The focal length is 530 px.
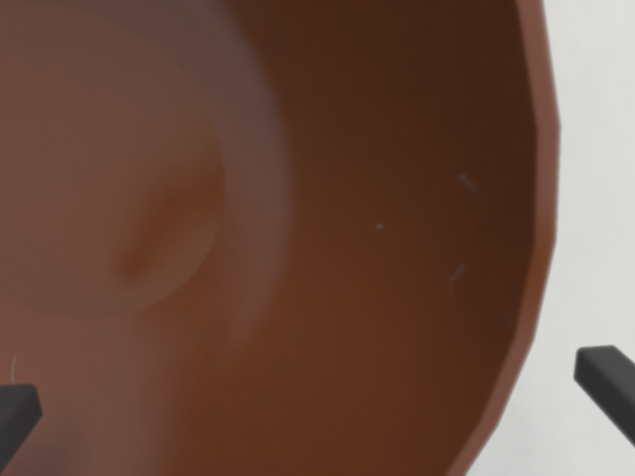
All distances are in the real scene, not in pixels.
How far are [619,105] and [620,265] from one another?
0.135 ft

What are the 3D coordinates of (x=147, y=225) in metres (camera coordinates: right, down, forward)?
(-0.041, -0.003, 0.128)

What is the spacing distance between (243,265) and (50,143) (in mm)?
52

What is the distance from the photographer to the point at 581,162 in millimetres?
129

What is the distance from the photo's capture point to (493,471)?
159 millimetres

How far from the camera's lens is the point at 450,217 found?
0.308ft

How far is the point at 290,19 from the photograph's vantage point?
0.340 feet

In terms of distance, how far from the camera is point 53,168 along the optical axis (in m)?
0.12

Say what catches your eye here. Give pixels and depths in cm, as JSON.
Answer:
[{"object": "bowl", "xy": [223, 228], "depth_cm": 12.8}]

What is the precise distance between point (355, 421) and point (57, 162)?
89 millimetres

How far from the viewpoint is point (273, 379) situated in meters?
0.13

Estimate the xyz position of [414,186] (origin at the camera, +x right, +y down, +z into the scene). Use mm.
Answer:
(18, -10, 100)

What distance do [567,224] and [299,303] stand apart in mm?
70

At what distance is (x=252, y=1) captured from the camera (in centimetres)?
10.5

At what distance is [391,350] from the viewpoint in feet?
0.35
